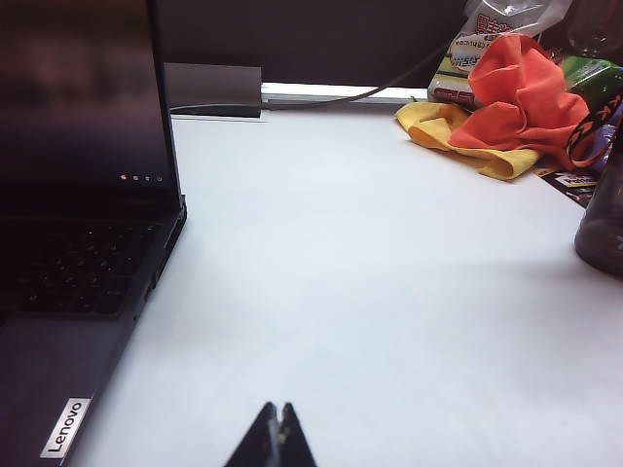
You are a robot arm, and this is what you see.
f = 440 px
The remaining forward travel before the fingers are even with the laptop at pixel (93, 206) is 0.266 meters.
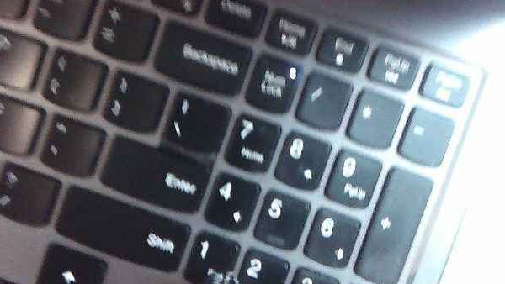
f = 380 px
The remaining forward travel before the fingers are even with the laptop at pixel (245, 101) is 0.037 meters.
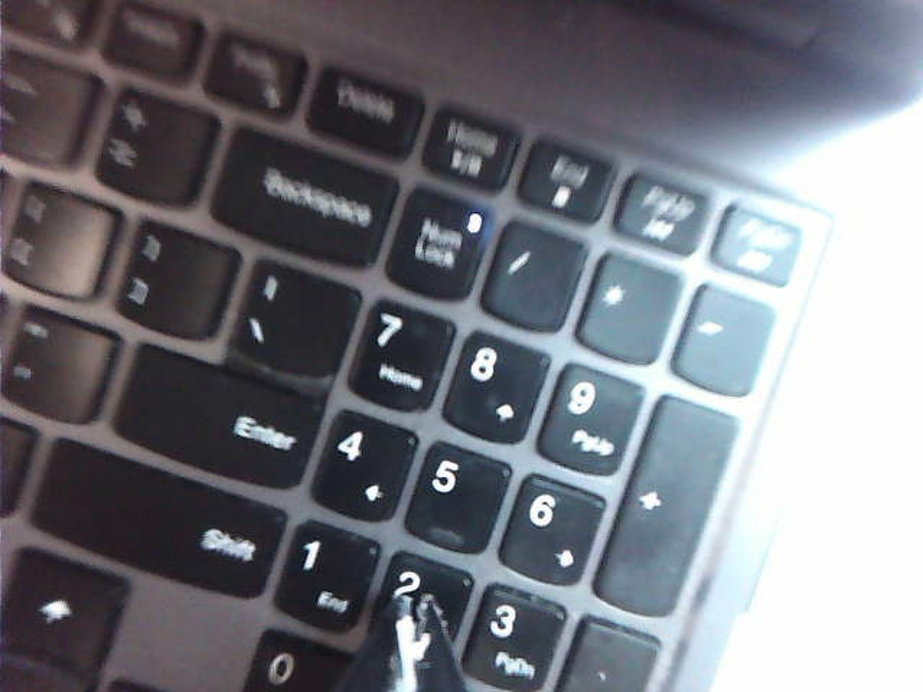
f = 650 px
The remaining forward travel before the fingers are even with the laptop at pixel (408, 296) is 0.028 meters.
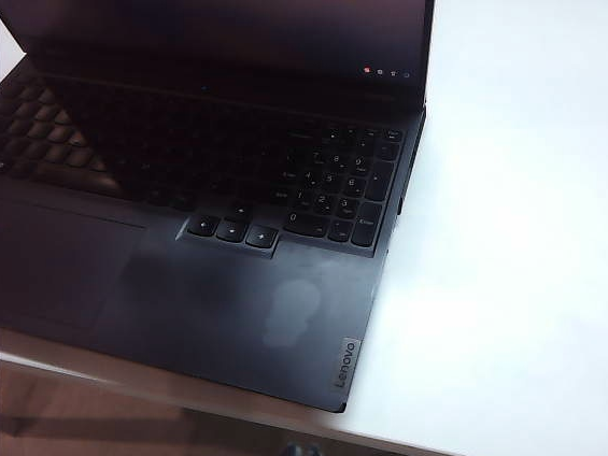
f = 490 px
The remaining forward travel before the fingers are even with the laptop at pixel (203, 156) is 0.278 meters.
